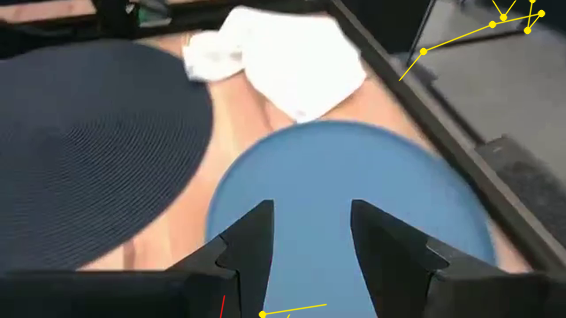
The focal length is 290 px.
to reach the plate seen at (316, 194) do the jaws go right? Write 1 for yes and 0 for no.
1
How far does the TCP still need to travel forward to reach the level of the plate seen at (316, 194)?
Roughly 0.179 m.
